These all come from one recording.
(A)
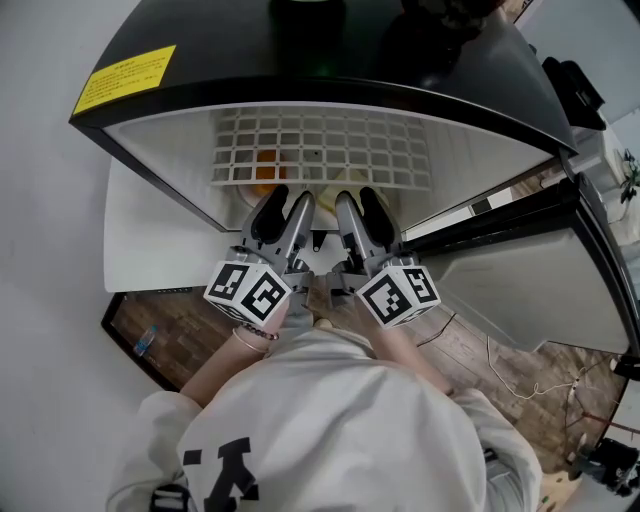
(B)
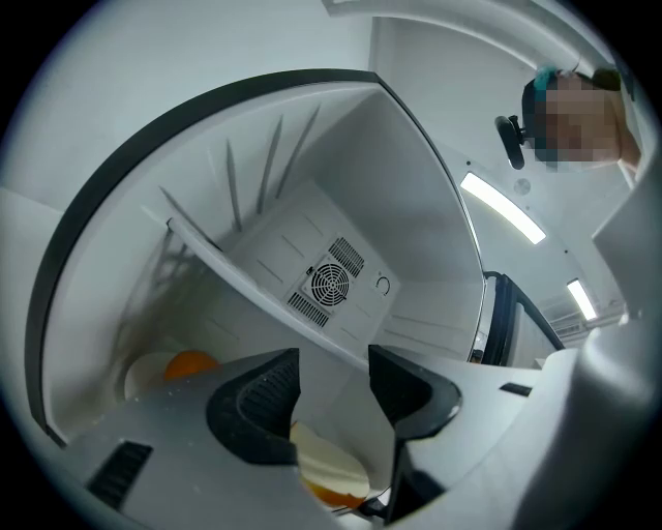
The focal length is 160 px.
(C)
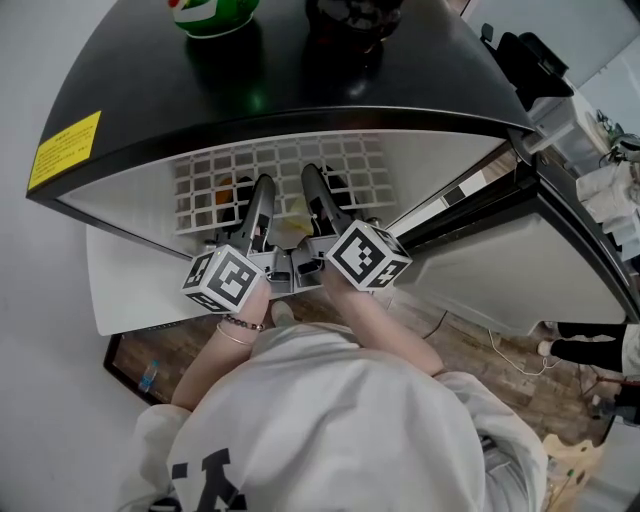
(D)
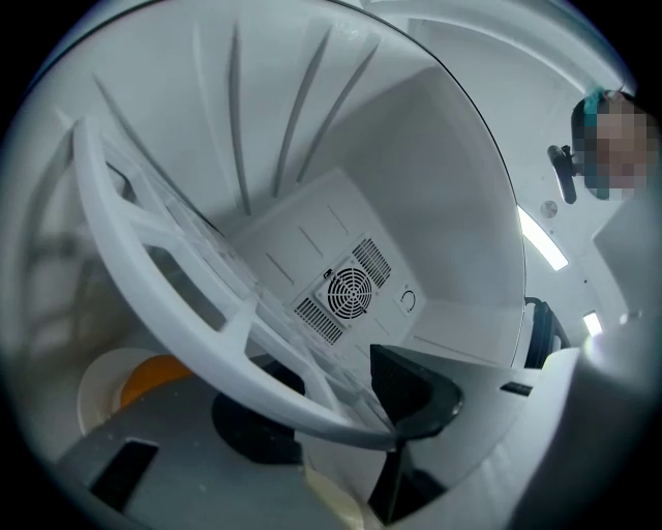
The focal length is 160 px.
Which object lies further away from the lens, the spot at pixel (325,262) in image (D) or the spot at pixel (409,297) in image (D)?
the spot at pixel (409,297) in image (D)

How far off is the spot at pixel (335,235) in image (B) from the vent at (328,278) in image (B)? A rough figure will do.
0.09 metres

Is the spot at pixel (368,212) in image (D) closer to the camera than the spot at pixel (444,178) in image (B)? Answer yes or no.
no

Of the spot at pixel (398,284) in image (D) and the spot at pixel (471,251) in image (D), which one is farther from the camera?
the spot at pixel (398,284) in image (D)

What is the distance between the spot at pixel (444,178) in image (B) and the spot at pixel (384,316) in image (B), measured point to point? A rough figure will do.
0.31 metres

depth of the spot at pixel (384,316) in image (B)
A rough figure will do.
0.36 metres

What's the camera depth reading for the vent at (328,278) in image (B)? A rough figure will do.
0.29 metres

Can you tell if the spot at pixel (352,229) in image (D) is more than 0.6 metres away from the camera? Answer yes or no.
no

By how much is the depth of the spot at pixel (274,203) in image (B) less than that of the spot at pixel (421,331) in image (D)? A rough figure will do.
0.04 metres

